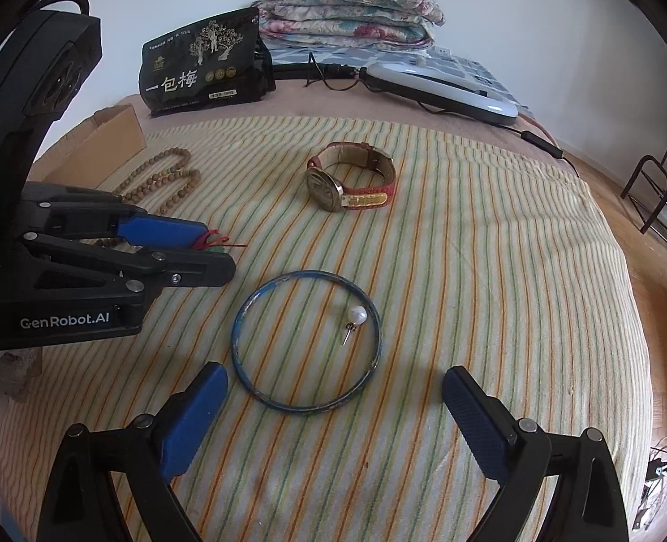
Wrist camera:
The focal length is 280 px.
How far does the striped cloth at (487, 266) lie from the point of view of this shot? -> 146 mm
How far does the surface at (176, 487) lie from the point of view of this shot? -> 77 mm
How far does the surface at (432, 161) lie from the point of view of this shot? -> 207 mm
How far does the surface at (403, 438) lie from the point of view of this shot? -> 95 mm
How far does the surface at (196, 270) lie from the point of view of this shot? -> 120 mm
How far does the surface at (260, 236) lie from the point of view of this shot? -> 160 mm
